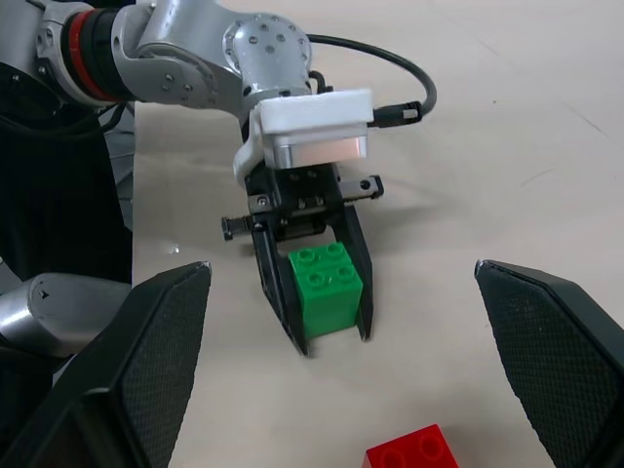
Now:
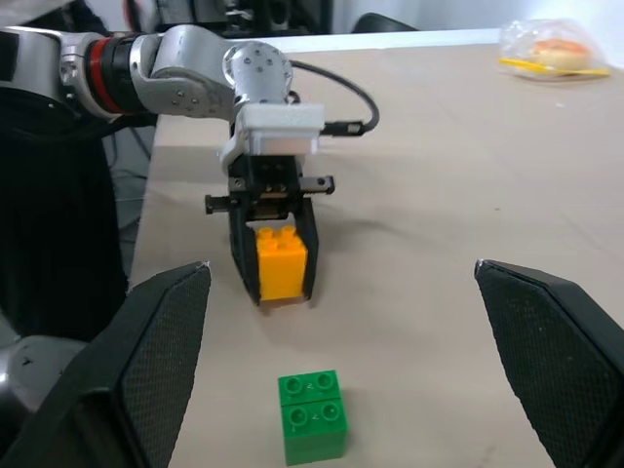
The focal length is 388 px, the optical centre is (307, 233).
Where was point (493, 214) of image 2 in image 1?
[484, 106]
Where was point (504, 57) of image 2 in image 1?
out of view
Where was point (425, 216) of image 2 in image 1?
hidden
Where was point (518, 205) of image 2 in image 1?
[509, 95]
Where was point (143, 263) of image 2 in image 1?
[140, 183]
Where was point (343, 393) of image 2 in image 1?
hidden
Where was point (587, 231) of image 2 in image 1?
[578, 113]
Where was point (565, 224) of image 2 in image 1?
[556, 108]
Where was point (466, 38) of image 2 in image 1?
out of view
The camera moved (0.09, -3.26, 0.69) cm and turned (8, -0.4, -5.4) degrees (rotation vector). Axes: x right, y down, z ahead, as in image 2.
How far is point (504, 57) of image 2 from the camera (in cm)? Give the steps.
Match in image 1: out of view, so can't triangulate
Estimated depth ≈ 62.1 cm
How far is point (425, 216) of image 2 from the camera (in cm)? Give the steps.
Match in image 1: hidden, so can't triangulate
Estimated depth ≈ 33.6 cm
